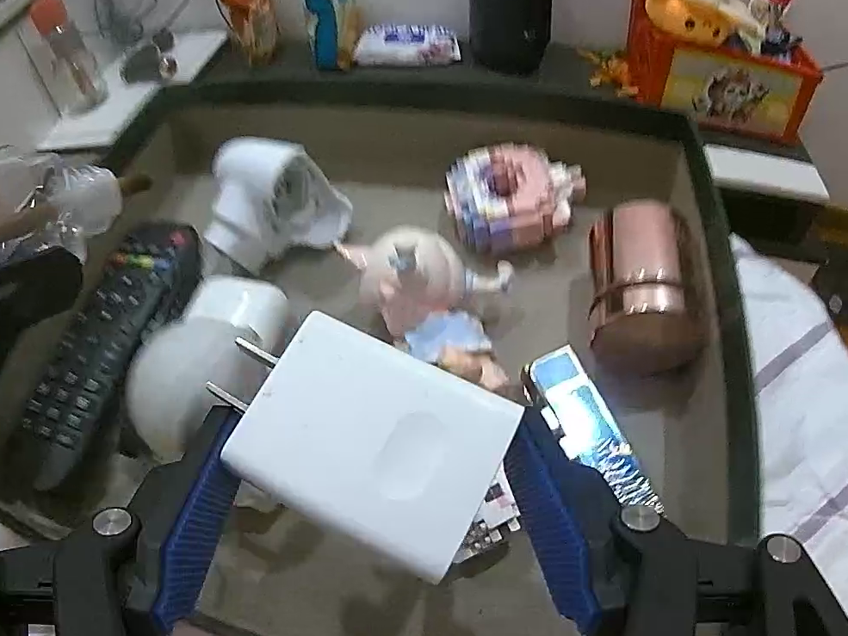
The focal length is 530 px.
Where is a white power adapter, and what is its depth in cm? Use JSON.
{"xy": [374, 453], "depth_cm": 9.9}
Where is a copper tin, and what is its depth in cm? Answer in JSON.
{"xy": [645, 298], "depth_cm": 16.4}
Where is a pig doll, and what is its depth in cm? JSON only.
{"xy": [425, 289], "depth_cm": 18.5}
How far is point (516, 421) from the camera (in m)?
0.099
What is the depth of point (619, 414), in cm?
18.1
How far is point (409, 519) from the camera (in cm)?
9.2
